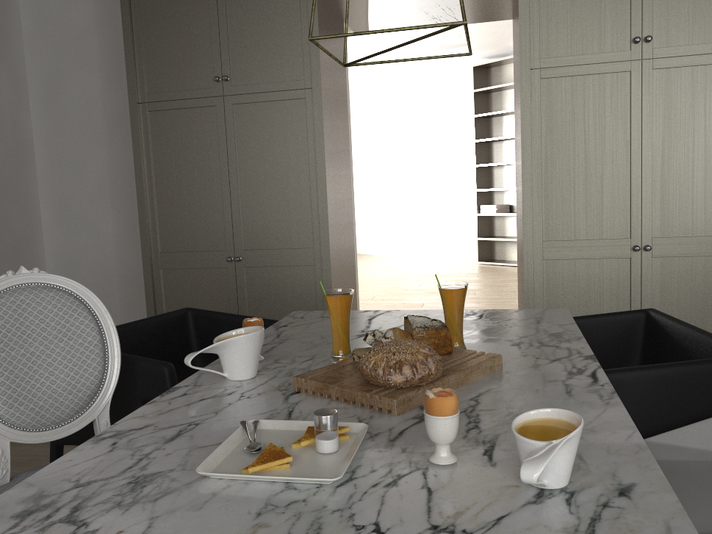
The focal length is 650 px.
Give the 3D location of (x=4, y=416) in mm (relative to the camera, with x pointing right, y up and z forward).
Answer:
(-769, -328, 1416)

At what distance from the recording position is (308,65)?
3216 millimetres

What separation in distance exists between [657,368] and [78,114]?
3.79m

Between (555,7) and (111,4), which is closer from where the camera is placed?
(555,7)

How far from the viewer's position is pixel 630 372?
1368 mm

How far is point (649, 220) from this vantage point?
2.98 meters

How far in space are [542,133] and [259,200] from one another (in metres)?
1.43

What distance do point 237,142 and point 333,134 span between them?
0.50 metres

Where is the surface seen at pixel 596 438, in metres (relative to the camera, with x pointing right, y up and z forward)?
(0.36, -0.26, 0.98)

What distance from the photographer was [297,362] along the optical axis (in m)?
1.50

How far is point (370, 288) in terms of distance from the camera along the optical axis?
6.54 metres

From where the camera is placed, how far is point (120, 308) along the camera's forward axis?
13.7ft

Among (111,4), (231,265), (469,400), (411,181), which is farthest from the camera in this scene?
(411,181)

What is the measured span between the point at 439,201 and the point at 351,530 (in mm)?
8296

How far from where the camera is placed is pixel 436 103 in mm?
8714

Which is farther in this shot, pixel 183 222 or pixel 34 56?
pixel 34 56

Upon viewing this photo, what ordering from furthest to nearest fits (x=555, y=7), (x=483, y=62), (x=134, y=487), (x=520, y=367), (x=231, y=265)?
(x=483, y=62) → (x=231, y=265) → (x=555, y=7) → (x=520, y=367) → (x=134, y=487)

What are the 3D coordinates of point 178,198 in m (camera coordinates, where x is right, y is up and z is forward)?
(-0.95, 0.36, 3.46)

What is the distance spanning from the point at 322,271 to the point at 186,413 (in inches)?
85.5

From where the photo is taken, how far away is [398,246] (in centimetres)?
958

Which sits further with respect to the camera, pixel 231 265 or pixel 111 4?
pixel 111 4

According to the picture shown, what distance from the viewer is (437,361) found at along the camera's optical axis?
1179 millimetres

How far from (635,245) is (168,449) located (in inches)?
101
